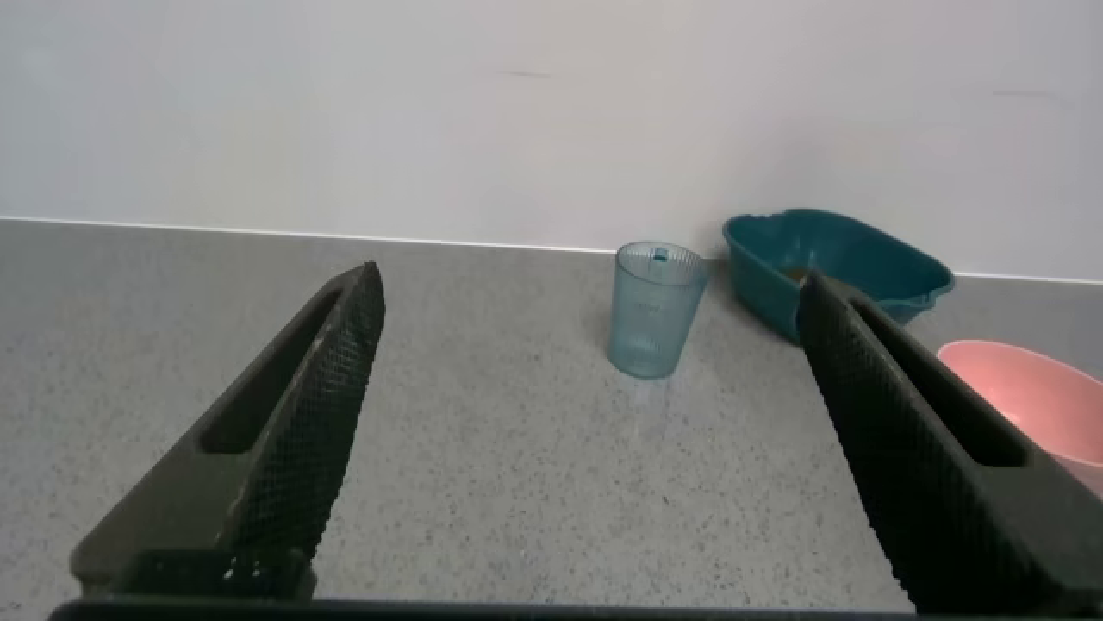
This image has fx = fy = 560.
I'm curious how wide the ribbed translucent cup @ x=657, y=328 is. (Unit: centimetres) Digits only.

6.9

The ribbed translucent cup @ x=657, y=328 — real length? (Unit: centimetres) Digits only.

12.7

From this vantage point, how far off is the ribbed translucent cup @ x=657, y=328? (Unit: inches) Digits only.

19.4

